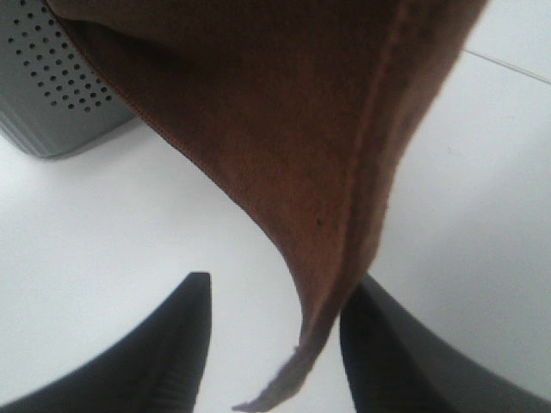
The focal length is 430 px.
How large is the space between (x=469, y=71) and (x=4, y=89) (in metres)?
0.345

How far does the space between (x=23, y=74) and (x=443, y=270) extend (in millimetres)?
305

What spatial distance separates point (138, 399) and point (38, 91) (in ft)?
0.993

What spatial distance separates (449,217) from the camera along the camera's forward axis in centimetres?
29.1

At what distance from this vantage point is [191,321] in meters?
0.095

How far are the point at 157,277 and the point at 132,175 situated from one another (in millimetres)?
88

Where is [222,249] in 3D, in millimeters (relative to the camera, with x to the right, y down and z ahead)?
(-36, 40, 293)

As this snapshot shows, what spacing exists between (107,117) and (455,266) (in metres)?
0.282

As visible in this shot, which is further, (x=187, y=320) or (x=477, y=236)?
(x=477, y=236)

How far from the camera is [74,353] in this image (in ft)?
0.881

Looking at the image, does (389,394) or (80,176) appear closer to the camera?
(389,394)

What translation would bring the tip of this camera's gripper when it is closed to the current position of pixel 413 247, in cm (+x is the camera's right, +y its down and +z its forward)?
(9.0, 0.5, 16.2)

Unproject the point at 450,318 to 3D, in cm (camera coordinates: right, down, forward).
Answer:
(10.4, 7.6, 25.8)

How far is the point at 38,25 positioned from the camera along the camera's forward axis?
0.922 ft

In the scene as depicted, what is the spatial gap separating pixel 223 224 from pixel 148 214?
0.185 ft

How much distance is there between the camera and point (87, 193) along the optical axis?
0.327m

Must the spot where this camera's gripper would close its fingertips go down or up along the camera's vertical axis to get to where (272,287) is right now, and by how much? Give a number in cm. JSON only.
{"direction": "down", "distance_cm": 3.1}

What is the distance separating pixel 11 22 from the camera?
26.9cm

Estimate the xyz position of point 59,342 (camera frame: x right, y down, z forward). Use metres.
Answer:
(-0.135, 0.095, 0.273)

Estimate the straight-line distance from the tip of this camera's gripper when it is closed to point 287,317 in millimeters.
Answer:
154

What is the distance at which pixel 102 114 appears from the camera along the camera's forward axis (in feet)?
1.140

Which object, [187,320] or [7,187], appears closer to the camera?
[187,320]

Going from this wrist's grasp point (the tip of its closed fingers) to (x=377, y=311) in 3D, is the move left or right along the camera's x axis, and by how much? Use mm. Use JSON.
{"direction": "right", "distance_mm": 22}

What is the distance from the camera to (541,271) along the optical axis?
268 millimetres

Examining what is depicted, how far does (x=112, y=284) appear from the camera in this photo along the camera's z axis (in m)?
0.288

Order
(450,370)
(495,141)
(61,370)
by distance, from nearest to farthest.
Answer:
(450,370) → (61,370) → (495,141)

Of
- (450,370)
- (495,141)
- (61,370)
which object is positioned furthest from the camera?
(495,141)
